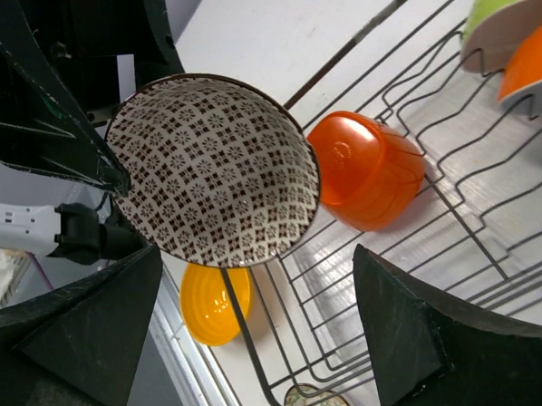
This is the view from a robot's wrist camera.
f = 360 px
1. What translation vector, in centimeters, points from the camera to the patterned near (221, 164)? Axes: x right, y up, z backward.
(-2.8, 2.8, -21.7)
